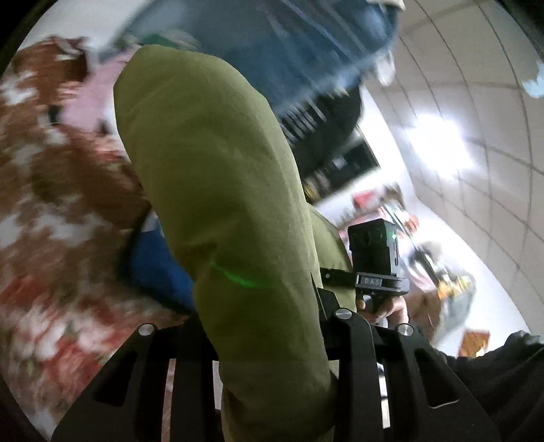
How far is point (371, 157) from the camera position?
159.86 inches

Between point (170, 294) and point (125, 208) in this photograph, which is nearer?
point (170, 294)

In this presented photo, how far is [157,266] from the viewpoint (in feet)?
1.26

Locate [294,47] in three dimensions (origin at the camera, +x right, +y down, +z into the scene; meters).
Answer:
(0.065, -0.613, 0.529)

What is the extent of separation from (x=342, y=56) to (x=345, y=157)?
409.0 centimetres

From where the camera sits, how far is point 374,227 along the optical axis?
30.7 cm

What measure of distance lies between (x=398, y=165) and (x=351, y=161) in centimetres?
109.8

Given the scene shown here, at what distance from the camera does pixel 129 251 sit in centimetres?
41.8

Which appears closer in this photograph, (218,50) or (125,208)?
(125,208)

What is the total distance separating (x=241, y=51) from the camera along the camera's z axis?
566mm

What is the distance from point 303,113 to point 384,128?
12.884ft

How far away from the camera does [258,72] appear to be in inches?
23.81

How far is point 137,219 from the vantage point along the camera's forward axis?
514 mm

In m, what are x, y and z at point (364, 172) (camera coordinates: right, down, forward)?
(1.932, -1.115, 4.162)

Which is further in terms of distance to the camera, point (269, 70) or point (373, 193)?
point (373, 193)

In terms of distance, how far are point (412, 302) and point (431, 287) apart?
292mm

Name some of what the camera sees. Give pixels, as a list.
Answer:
- floral bed cover (51, 211)
- dark sleeve (493, 367)
- olive-green garment (218, 190)

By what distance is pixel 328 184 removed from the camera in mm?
4622
